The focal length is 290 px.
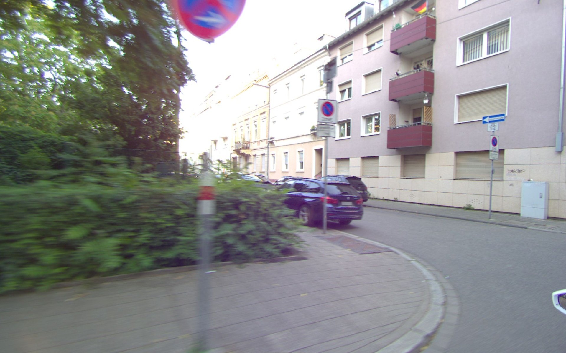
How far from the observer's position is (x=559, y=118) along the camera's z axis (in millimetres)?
11196

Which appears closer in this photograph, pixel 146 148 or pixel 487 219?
pixel 487 219

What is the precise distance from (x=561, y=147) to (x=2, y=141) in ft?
80.9

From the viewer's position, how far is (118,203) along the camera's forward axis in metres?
3.71

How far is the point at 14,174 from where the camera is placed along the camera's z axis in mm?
13687

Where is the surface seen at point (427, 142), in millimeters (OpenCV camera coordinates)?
(7698, -1866, 15673)

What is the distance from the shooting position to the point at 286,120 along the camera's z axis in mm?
29796

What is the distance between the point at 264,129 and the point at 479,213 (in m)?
24.8

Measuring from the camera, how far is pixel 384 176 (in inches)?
728

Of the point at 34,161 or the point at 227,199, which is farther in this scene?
the point at 34,161

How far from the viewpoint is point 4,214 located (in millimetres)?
3142

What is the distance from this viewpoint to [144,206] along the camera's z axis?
389 centimetres

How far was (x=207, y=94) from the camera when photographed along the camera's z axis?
2.08m

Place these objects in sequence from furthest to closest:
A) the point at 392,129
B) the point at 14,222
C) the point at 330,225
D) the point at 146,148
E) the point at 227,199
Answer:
the point at 392,129 → the point at 146,148 → the point at 330,225 → the point at 227,199 → the point at 14,222

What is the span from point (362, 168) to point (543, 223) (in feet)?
36.4

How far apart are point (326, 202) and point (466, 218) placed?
23.7ft

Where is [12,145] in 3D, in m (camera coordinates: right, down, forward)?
(-13.57, -1.60, 14.44)

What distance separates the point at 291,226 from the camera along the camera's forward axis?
556 centimetres

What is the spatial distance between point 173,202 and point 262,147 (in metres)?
30.3

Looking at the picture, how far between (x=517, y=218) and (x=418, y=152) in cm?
634

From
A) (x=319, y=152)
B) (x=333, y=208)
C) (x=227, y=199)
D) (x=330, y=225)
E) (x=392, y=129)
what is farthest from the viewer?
(x=319, y=152)

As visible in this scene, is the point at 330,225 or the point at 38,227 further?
the point at 330,225

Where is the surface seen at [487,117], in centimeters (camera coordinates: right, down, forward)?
(804, -234, 1153)
